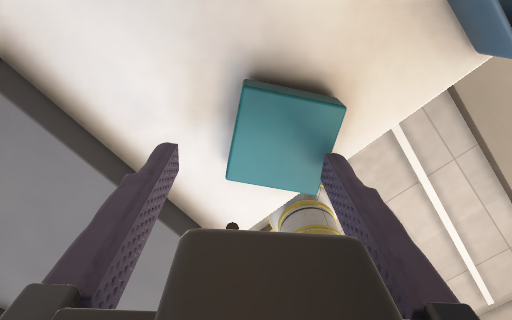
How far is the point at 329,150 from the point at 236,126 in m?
0.057

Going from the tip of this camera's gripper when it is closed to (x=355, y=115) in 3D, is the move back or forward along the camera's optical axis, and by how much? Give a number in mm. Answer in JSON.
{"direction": "forward", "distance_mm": 23}

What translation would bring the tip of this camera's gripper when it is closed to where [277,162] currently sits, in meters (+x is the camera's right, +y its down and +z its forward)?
(0.015, 0.001, 0.011)

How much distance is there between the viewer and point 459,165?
1.174 meters

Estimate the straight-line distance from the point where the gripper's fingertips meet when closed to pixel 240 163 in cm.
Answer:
1.3

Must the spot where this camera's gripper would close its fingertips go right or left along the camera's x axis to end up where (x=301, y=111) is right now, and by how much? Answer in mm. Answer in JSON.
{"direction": "right", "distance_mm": 28}

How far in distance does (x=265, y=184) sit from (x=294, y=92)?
5.8cm

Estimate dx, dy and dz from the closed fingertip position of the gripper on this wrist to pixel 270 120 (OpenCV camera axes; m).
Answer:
(0.011, -0.023, 0.000)

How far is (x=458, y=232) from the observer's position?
51.97 inches

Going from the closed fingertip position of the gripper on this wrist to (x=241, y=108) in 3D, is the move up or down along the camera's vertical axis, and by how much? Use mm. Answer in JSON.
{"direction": "up", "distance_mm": 29}

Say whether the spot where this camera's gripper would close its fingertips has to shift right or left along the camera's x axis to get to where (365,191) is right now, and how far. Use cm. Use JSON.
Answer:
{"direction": "right", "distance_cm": 5.0}

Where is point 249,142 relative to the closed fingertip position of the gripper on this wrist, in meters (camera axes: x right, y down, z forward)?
(-0.001, -0.011, 0.005)

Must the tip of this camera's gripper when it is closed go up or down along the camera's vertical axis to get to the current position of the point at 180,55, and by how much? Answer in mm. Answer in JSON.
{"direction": "up", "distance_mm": 62}

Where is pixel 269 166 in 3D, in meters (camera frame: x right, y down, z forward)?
(0.008, 0.004, 0.181)

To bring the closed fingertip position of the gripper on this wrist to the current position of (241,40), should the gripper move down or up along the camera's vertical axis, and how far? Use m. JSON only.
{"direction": "up", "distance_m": 0.069}

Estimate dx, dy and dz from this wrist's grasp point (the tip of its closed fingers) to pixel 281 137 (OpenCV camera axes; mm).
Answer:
(17, -14, 5)

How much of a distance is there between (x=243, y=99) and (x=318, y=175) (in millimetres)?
66

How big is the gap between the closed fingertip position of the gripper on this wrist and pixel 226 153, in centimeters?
3.7

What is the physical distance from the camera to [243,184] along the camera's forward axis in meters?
0.212

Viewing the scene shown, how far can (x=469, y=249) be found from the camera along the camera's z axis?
4.477ft
